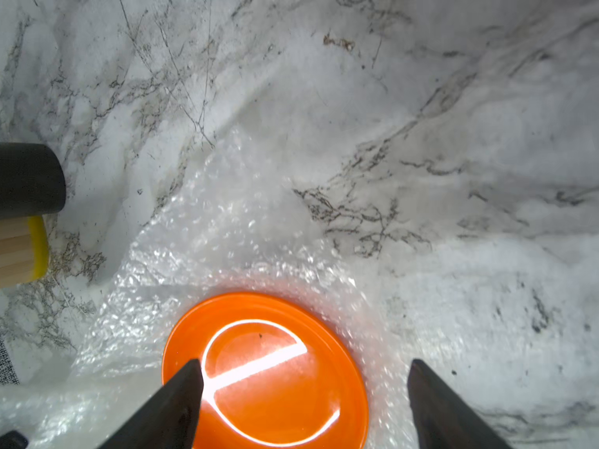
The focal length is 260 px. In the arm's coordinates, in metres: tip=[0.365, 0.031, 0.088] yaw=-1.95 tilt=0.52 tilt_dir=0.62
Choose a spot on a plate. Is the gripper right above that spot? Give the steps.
Plate: pixel (274, 386)
Where the gripper would land: (364, 291)
Offset right in the picture ≈ -0.062 m
Offset up in the picture ≈ -0.081 m
Picture right, in the arm's axes = (cos(yaw), sin(yaw)) = (cos(-1.95), sin(-1.95)) = (-0.370, -0.929)
Picture up, in the arm's axes = (-sin(yaw), cos(yaw)) = (0.929, -0.370)
Move = offset right · picture right + offset up · picture up = -0.062 · (-0.370, -0.929) + (-0.081) · (0.929, -0.370) = (-0.052, 0.088) m
Target = tip + move = (0.365, 0.031) + (-0.052, 0.088) = (0.313, 0.119) m
Distance to move = √((-0.052)² + 0.088²) = 0.102 m
Lined up (within 0.02 m)? 0.102 ≥ 0.02, so no
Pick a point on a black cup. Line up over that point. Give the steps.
Black cup: pixel (1, 183)
Where the gripper would land: (364, 291)
Offset right in the picture ≈ -0.360 m
Offset up in the picture ≈ 0.057 m
Picture right, in the arm's axes = (cos(yaw), sin(yaw)) = (cos(-1.95), sin(-1.95)) = (-0.370, -0.929)
Picture up, in the arm's axes = (-sin(yaw), cos(yaw)) = (0.929, -0.370)
Move = offset right · picture right + offset up · picture up = -0.360 · (-0.370, -0.929) + 0.057 · (0.929, -0.370) = (0.186, 0.313) m
Target = tip + move = (0.365, 0.031) + (0.186, 0.313) = (0.551, 0.344) m
Distance to move = √(0.186² + 0.313²) = 0.364 m
Lined up already (within 0.02 m)? 0.364 ≥ 0.02, so no
